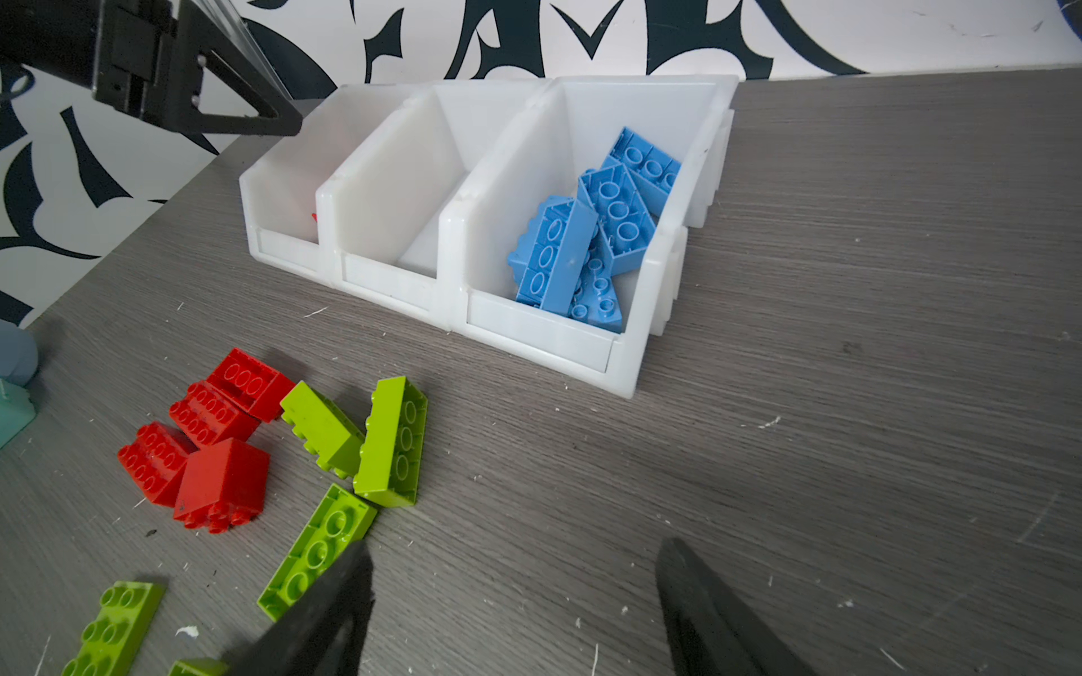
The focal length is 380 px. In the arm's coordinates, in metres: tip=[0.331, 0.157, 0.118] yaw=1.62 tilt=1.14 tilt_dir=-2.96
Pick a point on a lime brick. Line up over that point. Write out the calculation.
Lime brick: pixel (114, 635)
Where the gripper would land: (577, 599)
Offset right in the image ~ -0.258 m
Offset up in the image ~ -0.008 m
Image right, in the arm's axes = (cos(yaw), sin(yaw)) = (cos(1.62), sin(1.62)) = (-0.049, 0.999)
Image up, in the arm's axes = (-sin(yaw), cos(yaw)) = (-0.999, -0.049)
Move = offset right * image right + offset up * image up = -0.258 * (-0.049, 0.999) + (-0.008) * (-0.999, -0.049) = (0.021, -0.257) m
New position = tip + move = (0.331, 0.157) + (0.021, -0.257) = (0.352, -0.100) m
Distance to move = sqrt(0.021**2 + (-0.257)**2) = 0.258 m
Lined up already (within 0.02 m)? 0.258 >= 0.02, so no
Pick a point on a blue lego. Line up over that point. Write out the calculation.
Blue lego: pixel (606, 188)
Where the gripper would land: (577, 599)
Offset right in the image ~ 0.049 m
Offset up in the image ~ 0.205 m
Image right, in the arm's axes = (cos(yaw), sin(yaw)) = (cos(1.62), sin(1.62)) = (-0.049, 0.999)
Image up, in the arm's axes = (-sin(yaw), cos(yaw)) = (-0.999, -0.049)
Move = offset right * image right + offset up * image up = 0.049 * (-0.049, 0.999) + 0.205 * (-0.999, -0.049) = (-0.207, 0.039) m
New position = tip + move = (0.331, 0.157) + (-0.207, 0.039) = (0.124, 0.196) m
Distance to move = sqrt((-0.207)**2 + 0.039**2) = 0.211 m
Lined up already (within 0.02 m)? 0.211 >= 0.02, so no
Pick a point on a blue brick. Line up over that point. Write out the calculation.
Blue brick: pixel (568, 221)
Where the gripper would land: (577, 599)
Offset right in the image ~ 0.023 m, after correcting for the viewing angle (in raw pixels, the point is left of the landing spot)
Offset up in the image ~ 0.164 m
Image right, in the arm's axes = (cos(yaw), sin(yaw)) = (cos(1.62), sin(1.62)) = (-0.049, 0.999)
Image up, in the arm's axes = (-sin(yaw), cos(yaw)) = (-0.999, -0.049)
Move = offset right * image right + offset up * image up = 0.023 * (-0.049, 0.999) + 0.164 * (-0.999, -0.049) = (-0.165, 0.015) m
New position = tip + move = (0.331, 0.157) + (-0.165, 0.015) = (0.166, 0.172) m
Distance to move = sqrt((-0.165)**2 + 0.015**2) = 0.166 m
Lined up already (within 0.02 m)? 0.166 >= 0.02, so no
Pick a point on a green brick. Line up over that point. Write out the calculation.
Green brick: pixel (340, 522)
Where the gripper would land: (577, 599)
Offset right in the image ~ -0.130 m
Offset up in the image ~ 0.038 m
Image right, in the arm's axes = (cos(yaw), sin(yaw)) = (cos(1.62), sin(1.62)) = (-0.049, 0.999)
Image up, in the arm's axes = (-sin(yaw), cos(yaw)) = (-0.999, -0.049)
Move = offset right * image right + offset up * image up = -0.130 * (-0.049, 0.999) + 0.038 * (-0.999, -0.049) = (-0.032, -0.132) m
New position = tip + move = (0.331, 0.157) + (-0.032, -0.132) = (0.299, 0.025) m
Distance to move = sqrt((-0.032)**2 + (-0.132)**2) = 0.136 m
Lined up already (within 0.02 m)? 0.136 >= 0.02, so no
